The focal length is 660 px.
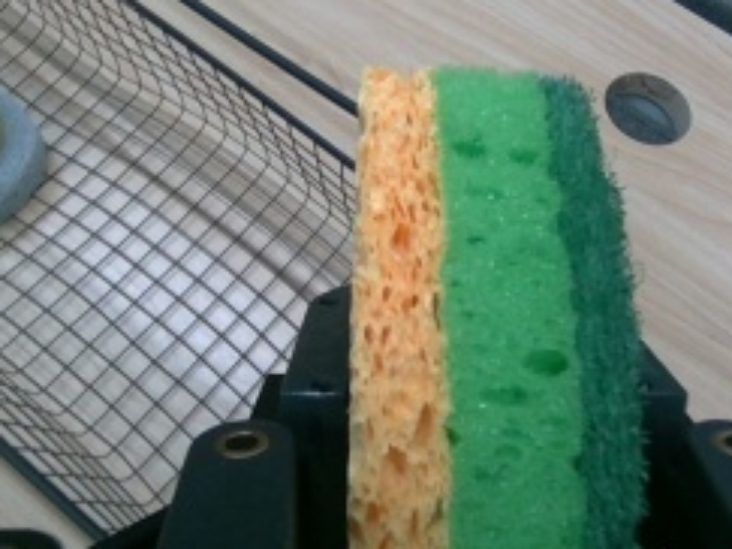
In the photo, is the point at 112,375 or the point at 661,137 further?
the point at 661,137

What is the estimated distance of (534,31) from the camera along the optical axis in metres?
0.374

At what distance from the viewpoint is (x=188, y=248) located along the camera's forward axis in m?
0.305

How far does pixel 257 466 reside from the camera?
2.77 inches

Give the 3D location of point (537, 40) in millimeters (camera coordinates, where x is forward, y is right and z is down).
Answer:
(371, 98, -133)

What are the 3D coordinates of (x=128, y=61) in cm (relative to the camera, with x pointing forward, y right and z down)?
(34.7, -12.2, -10.9)

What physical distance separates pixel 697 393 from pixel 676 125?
0.159 metres

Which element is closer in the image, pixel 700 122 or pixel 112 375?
pixel 112 375

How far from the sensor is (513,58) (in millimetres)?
364

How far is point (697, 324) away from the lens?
0.996 ft

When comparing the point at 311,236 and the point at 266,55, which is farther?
the point at 266,55

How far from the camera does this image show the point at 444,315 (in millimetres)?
69

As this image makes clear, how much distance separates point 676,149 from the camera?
34.5cm

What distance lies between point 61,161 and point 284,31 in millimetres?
135

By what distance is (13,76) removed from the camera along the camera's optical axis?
339 mm

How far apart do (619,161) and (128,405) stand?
0.873 feet

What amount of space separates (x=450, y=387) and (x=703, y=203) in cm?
31.7

